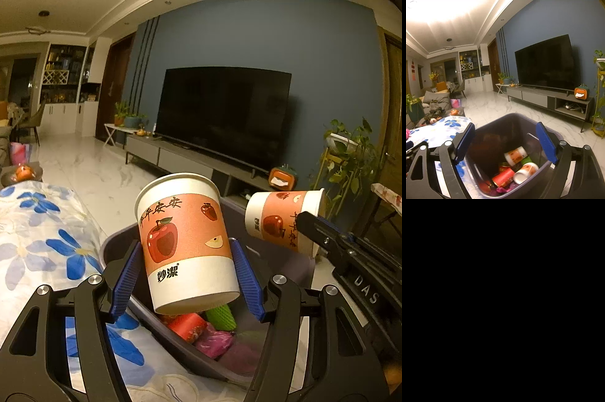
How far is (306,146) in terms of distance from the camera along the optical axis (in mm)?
1325

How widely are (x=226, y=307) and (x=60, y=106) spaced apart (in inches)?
199.53

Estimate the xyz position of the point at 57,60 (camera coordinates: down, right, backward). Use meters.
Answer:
(-3.356, -3.367, -2.511)

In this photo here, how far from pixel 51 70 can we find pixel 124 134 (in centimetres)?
304.9

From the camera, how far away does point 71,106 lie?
335.9 cm

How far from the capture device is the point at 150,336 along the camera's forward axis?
15.9 cm

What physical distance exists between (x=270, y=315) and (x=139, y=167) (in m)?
2.34

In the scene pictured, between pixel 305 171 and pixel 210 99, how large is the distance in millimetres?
1078

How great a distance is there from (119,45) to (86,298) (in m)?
4.50

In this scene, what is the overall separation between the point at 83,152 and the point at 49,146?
2.875ft

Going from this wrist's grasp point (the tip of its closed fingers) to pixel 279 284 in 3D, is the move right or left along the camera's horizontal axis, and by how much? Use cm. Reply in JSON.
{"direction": "right", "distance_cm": 4.1}

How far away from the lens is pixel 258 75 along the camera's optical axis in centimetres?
124.8

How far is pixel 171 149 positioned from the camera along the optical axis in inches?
69.67

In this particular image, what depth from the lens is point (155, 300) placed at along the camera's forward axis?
0.08 metres

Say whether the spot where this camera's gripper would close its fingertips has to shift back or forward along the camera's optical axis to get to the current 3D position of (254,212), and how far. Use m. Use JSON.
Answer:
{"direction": "forward", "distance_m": 0.045}

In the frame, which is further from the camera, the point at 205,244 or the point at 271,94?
the point at 271,94

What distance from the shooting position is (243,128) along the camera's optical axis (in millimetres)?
1471

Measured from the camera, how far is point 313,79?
1113 mm

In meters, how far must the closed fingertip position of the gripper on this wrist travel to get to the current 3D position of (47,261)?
0.18

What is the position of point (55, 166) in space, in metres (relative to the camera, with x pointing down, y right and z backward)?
(-0.407, -1.763, -1.762)

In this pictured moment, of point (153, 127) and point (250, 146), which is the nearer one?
point (250, 146)

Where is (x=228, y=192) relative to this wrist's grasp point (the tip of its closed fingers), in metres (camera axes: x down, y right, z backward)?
(-0.097, 0.217, -1.296)

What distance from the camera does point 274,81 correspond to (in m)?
1.18

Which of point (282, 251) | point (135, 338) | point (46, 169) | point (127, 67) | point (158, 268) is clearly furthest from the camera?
point (127, 67)

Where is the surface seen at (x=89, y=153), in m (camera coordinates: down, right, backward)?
(-0.724, -1.682, -2.436)

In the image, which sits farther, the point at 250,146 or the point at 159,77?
the point at 159,77

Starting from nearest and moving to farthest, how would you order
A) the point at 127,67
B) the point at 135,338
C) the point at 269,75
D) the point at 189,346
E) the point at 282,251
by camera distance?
the point at 189,346 → the point at 135,338 → the point at 282,251 → the point at 269,75 → the point at 127,67
